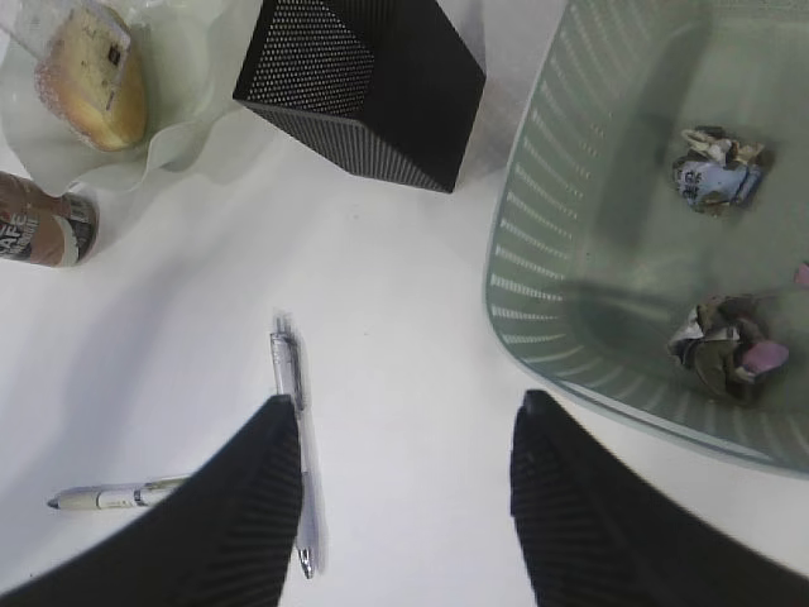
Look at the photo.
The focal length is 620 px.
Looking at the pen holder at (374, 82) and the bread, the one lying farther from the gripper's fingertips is the bread.
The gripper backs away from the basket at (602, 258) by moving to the left.
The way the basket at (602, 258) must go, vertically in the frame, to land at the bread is up.
